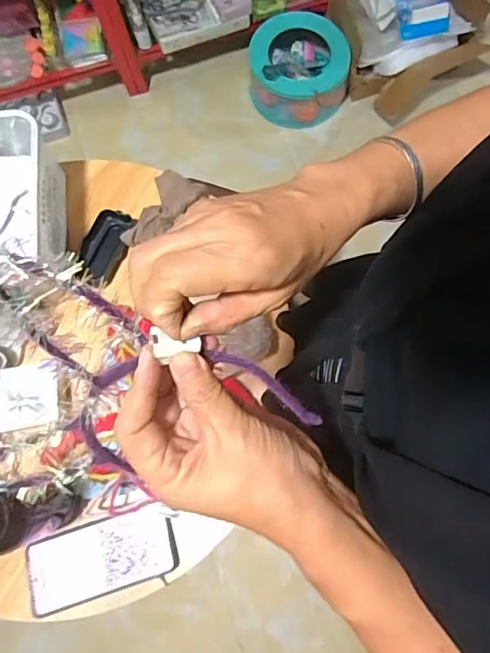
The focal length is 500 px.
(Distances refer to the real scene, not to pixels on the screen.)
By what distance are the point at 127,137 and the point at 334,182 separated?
1.35 meters

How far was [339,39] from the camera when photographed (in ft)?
4.52

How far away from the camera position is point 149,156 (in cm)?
149.2

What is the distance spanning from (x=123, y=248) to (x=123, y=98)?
0.99 m

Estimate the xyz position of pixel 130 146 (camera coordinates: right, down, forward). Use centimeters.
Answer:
(-34.5, -56.6, 148.2)

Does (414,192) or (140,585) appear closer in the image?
(414,192)

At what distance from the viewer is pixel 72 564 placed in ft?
2.03

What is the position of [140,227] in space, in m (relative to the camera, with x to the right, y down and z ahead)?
(-0.136, -0.139, 0.658)

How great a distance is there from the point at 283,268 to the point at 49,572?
52.6 cm

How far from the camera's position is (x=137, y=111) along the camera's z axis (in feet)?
4.83

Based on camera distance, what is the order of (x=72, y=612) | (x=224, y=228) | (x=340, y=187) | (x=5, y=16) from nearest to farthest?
1. (x=224, y=228)
2. (x=340, y=187)
3. (x=72, y=612)
4. (x=5, y=16)

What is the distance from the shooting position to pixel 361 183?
289mm

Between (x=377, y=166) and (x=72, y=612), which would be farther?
(x=72, y=612)

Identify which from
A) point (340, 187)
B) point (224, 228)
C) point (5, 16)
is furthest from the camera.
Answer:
point (5, 16)

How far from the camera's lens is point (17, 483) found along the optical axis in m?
0.34

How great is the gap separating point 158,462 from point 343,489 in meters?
0.11

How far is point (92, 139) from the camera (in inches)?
57.66

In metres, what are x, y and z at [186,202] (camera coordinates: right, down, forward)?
(-0.076, -0.172, 0.655)

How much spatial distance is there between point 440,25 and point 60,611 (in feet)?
5.03

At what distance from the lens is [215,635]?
1241mm

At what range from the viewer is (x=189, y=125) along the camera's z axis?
148.3 cm

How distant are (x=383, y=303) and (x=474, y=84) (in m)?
1.54

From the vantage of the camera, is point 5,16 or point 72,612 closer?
point 72,612
